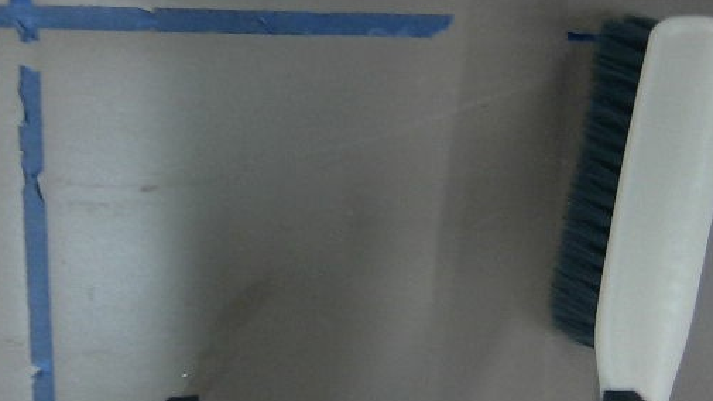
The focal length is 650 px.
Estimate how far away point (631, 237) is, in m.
0.247
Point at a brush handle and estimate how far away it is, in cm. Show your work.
Pixel: (688, 89)
Edge pixels: (616, 203), (710, 222)
Apparent size = sqrt((710 - 616)**2 + (222 - 203)**2) = 96 px
Real size ~ 3.6 cm
Depth = focal length * real size / apparent size = 650 * 3.6 / 96 = 24.4 cm
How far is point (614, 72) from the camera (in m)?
0.279
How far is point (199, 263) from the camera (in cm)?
30.0
